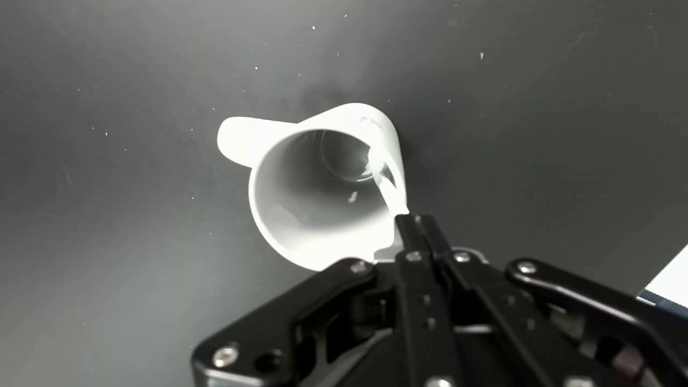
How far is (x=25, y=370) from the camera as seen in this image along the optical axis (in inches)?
19.39

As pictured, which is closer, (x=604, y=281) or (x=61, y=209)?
(x=604, y=281)

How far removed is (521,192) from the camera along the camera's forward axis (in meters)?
0.32

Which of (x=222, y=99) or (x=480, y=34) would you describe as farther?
(x=222, y=99)

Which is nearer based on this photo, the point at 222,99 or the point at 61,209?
the point at 222,99

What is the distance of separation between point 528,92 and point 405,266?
232 millimetres

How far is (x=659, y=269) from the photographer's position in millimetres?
327

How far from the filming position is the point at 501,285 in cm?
10.5

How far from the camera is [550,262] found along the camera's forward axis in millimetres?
340

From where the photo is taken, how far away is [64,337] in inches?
18.19

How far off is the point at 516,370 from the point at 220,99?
12.29 inches

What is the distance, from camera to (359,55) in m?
0.30

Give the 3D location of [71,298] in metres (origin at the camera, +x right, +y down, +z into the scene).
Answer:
(-0.306, 0.114, 0.439)

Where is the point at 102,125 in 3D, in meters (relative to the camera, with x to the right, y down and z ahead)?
(-0.222, -0.064, 0.360)

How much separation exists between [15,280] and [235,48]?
0.38 meters

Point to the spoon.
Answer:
(387, 188)

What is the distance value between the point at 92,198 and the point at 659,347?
17.36 inches

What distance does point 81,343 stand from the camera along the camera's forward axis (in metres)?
0.46
